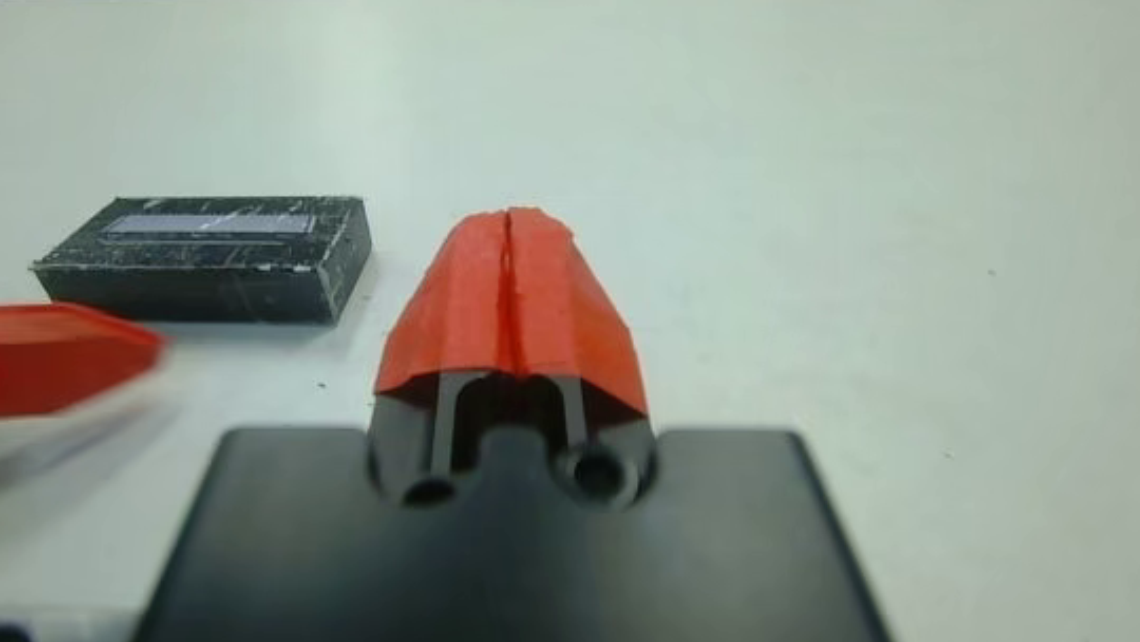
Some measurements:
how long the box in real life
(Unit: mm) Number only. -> 119
